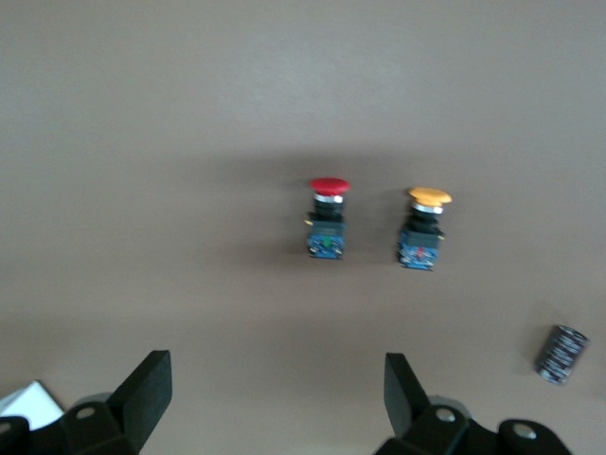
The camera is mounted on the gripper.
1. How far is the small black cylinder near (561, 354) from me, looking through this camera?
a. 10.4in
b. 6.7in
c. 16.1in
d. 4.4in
c. 16.1in
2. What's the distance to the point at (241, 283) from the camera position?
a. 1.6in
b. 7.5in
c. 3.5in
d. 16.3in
d. 16.3in
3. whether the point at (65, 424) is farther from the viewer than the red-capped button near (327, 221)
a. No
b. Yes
a. No
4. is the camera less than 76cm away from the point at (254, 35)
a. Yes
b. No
a. Yes
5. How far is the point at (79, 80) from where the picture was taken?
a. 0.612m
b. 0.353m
b. 0.353m
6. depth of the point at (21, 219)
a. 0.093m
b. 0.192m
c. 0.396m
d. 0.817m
c. 0.396m
